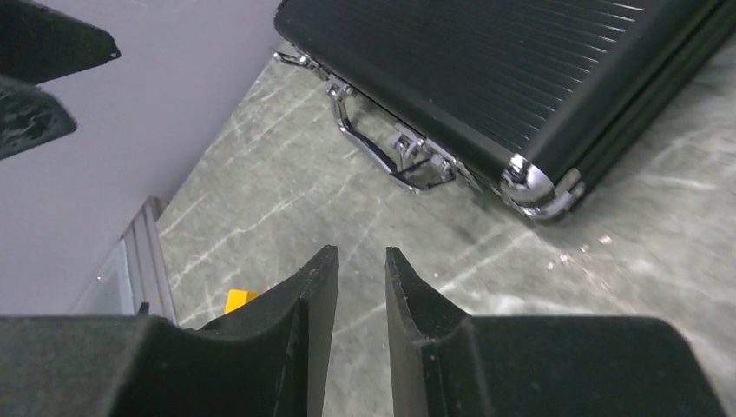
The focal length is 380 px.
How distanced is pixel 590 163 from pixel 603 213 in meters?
0.04

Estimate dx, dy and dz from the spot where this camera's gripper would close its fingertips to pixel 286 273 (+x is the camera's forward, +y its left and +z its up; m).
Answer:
(0.169, 0.069, -0.037)

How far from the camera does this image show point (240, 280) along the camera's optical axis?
35.3 cm

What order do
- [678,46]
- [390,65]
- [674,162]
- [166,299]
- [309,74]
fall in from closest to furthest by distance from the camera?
[678,46]
[674,162]
[390,65]
[309,74]
[166,299]

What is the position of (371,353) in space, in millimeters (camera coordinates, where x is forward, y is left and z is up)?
(246, 2, -96)

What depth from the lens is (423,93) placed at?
0.653 ft

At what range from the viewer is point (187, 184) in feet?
1.57

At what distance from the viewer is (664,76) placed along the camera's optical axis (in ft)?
0.52

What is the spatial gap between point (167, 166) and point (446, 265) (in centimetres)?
44.2

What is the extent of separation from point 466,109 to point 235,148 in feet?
1.08

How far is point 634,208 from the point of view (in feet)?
0.61

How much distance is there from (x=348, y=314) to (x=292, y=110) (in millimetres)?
225

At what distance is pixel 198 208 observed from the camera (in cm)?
44.4

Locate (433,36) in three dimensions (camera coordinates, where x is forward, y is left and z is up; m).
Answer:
(0.209, -0.033, 0.094)

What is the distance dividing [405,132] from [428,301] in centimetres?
16.6

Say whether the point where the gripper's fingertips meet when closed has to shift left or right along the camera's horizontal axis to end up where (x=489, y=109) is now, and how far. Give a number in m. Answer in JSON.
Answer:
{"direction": "right", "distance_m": 0.058}

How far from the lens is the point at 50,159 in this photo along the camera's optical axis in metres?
0.44

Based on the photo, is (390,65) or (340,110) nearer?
(390,65)

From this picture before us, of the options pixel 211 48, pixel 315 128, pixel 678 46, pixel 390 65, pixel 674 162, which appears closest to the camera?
pixel 678 46

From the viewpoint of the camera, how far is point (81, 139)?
0.44 m

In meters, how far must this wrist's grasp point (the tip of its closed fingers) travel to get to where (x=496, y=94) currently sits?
0.10

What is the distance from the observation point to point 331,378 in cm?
25.9

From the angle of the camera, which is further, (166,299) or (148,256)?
(148,256)

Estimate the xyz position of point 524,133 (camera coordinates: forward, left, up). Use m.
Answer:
(0.158, -0.063, 0.031)

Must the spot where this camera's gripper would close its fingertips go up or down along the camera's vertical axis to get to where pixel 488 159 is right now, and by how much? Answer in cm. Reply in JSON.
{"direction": "up", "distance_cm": 4.0}

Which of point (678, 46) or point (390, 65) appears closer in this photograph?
point (678, 46)

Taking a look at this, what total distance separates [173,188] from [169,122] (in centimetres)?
10.4
